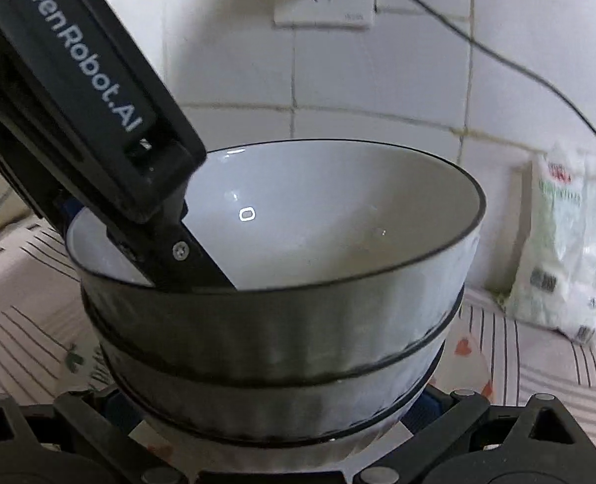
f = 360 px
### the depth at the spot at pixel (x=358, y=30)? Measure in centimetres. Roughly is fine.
That's 27 cm.

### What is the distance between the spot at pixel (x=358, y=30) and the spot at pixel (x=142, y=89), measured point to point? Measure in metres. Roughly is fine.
0.26 m or so.

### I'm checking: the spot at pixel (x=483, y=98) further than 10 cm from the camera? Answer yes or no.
Yes.

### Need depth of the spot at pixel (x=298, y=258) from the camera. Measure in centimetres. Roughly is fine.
Roughly 15 cm.

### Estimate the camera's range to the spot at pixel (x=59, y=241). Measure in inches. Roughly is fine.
Depth: 13 in.

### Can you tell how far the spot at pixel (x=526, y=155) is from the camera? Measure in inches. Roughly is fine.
The depth is 10 in.

